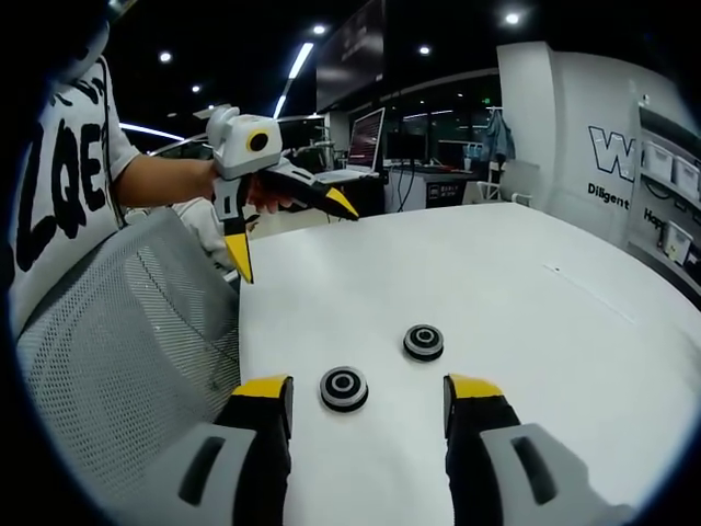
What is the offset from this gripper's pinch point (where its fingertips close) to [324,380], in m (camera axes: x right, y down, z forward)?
(-0.037, 0.038, 0.065)

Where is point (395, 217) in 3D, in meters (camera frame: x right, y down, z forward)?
(0.104, -0.153, 0.672)

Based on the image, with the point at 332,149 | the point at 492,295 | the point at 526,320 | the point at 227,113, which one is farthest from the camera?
the point at 332,149

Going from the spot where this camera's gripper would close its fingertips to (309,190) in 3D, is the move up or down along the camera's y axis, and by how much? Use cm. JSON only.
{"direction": "up", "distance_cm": 15.2}

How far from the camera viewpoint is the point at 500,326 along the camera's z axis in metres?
0.26

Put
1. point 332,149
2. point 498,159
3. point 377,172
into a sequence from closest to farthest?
point 377,172
point 498,159
point 332,149

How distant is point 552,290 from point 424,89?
4.71m

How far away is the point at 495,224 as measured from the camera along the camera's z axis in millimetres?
624

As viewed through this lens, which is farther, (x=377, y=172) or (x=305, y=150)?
(x=305, y=150)

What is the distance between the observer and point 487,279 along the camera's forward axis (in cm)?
35.3

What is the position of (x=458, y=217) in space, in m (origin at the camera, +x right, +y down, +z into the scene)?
(0.306, -0.163, 0.673)

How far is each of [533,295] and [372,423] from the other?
319 mm

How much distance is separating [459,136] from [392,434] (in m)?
4.15

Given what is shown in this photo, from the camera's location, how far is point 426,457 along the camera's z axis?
0.433 ft

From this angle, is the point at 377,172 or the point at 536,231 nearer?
the point at 536,231

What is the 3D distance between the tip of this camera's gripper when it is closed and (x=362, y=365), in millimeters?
106

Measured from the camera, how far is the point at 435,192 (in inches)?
81.83

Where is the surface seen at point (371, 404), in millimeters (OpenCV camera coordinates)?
(10, 121, 183)

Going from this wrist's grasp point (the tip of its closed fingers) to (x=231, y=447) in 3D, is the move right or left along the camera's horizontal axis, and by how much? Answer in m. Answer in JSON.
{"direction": "left", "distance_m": 0.043}

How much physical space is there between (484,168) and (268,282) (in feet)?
8.36

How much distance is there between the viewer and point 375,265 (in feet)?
1.36

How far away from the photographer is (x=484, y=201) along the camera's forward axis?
6.638 feet

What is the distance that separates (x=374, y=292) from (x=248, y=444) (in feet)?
0.97

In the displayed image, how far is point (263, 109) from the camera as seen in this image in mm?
3670

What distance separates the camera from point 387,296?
331mm

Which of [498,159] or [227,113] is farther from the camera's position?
[498,159]

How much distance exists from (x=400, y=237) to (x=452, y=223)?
0.21 m
